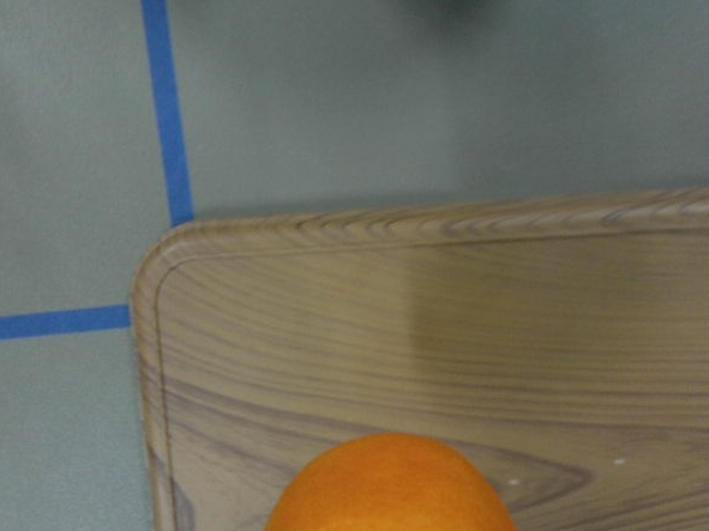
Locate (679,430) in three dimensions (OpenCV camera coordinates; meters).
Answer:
(0.124, 0.063, 0.214)

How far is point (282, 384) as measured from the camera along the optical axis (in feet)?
0.732

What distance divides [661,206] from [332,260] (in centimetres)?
12.3

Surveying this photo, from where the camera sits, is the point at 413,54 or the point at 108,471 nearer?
the point at 413,54

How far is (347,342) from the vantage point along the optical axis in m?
0.220

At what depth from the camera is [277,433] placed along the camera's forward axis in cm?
22.5

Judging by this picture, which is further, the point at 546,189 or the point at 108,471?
the point at 108,471

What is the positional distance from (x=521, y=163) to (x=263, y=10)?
117mm

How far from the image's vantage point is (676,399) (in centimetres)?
21.3

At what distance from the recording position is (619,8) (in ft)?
0.684

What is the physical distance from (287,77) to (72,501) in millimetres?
204

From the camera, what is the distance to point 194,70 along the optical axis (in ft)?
0.724

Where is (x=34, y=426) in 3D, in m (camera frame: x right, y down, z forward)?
(-0.139, 0.070, 0.241)

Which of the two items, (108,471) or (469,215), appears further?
(108,471)

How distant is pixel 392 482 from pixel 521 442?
110 millimetres

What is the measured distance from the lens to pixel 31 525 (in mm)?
246

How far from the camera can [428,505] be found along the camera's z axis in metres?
0.123

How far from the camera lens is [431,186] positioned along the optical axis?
0.220 m

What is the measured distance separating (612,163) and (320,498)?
165 mm

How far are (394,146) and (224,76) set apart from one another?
0.238ft

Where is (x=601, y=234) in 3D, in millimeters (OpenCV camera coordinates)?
(92, -12, 208)
